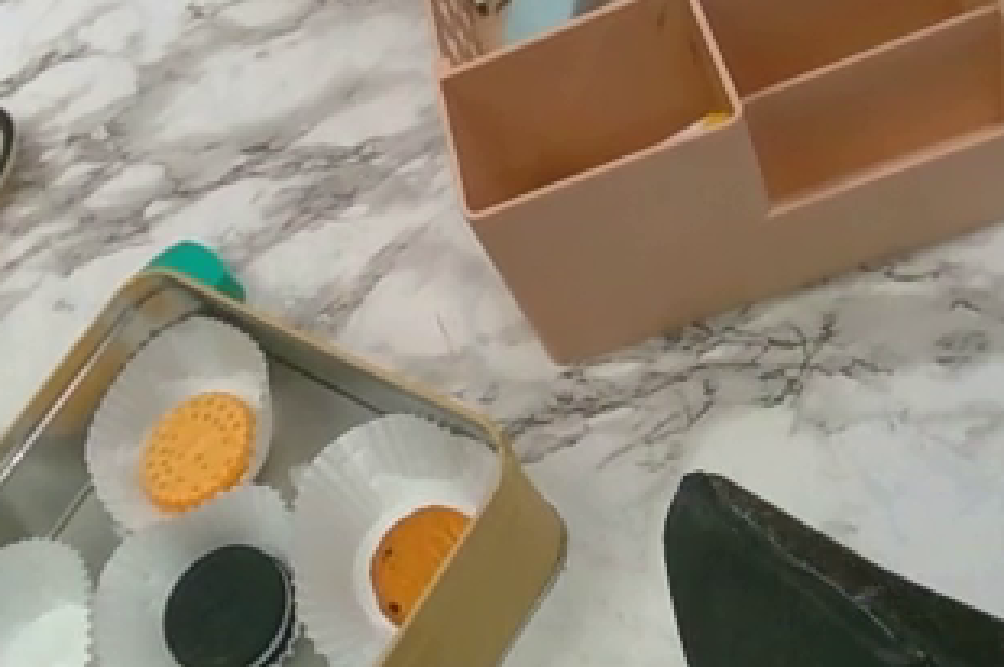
Q1. Is the orange cookie at 199,448 too wide relative to a 6 cm gripper opening?
(A) Yes
(B) No
A1. B

Q2. The direction from the black cookie at 228,613 to the orange cookie at 199,448 in the image: down or up?
(A) down
(B) up
A2. B

